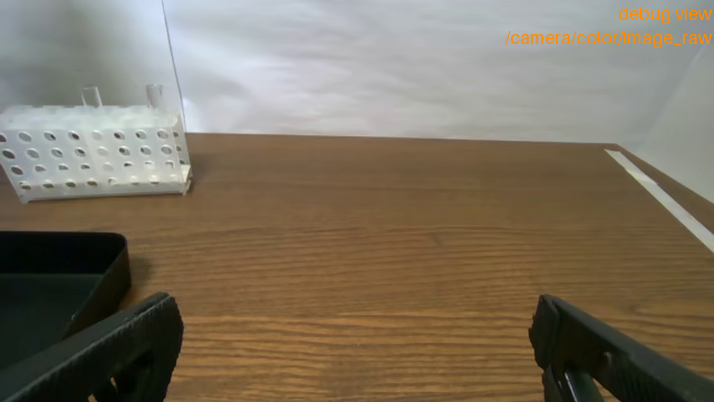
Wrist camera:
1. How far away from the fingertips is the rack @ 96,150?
0.430 m.
